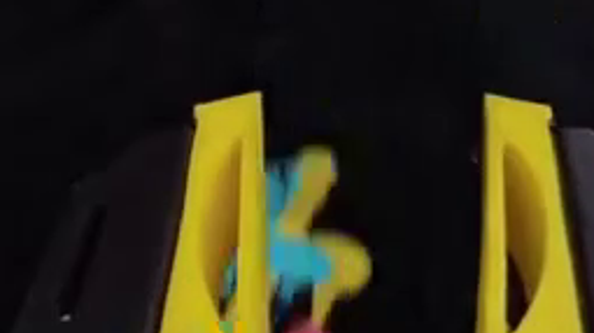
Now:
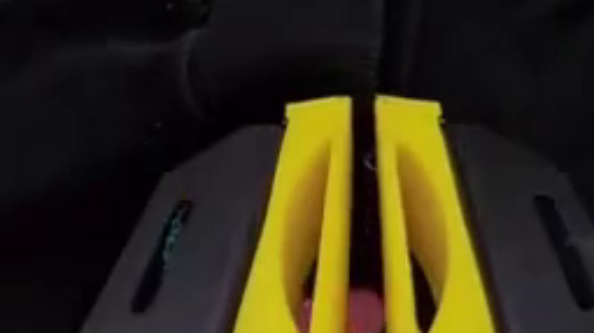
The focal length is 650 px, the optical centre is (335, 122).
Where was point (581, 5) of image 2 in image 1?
out of view
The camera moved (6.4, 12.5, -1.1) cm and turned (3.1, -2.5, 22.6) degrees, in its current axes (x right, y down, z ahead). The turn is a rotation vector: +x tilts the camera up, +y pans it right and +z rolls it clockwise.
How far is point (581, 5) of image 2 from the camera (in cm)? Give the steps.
Same point in image 1: out of view, so can't triangulate
Depth by eye ~ 19.1 cm
